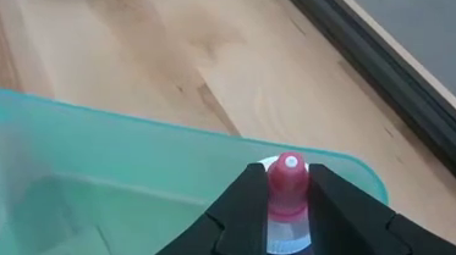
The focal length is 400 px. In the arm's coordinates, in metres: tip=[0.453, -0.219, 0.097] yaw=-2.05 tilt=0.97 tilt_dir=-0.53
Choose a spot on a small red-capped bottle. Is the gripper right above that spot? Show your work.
Small red-capped bottle: at (286, 182)
Going straight down, the gripper lands at: (286, 177)
Offset right in the image ~ -0.001 m
Offset up in the image ~ -0.005 m
Image right, in the arm's axes = (cos(yaw), sin(yaw)) = (cos(-2.05), sin(-2.05)) = (-0.461, -0.887)
Image up, in the arm's axes = (-sin(yaw), cos(yaw)) = (0.887, -0.461)
Move = offset right * image right + offset up * image up = -0.001 * (-0.461, -0.887) + (-0.005) * (0.887, -0.461) = (-0.004, 0.003) m
Goal = tip + move = (0.453, -0.219) + (-0.004, 0.003) = (0.449, -0.216) m
Length of the move = sqrt((-0.004)**2 + 0.003**2) = 0.005 m
Lined up (within 0.02 m)? 0.005 < 0.02, so yes
